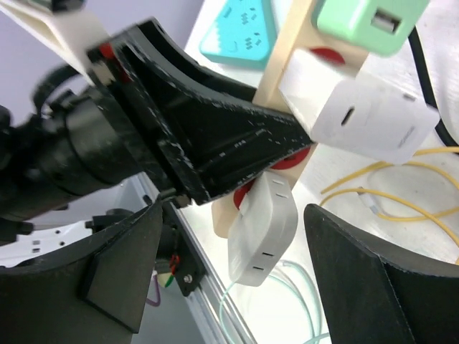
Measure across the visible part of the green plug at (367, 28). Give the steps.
Real size ≈ 3.9 cm
Edge pixels: (317, 28), (412, 28)
Size in pixels = 412 - 317 = 95 px
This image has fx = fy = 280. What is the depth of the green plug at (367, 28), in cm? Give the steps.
Depth = focal length · real size / size in pixels = 280 · 3.9 / 95 = 11.5 cm
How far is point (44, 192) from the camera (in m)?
0.167
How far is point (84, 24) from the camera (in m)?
0.139
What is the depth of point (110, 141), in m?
0.153
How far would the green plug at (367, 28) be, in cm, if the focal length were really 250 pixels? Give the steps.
Depth = focal length · real size / size in pixels = 250 · 3.9 / 95 = 10.3 cm
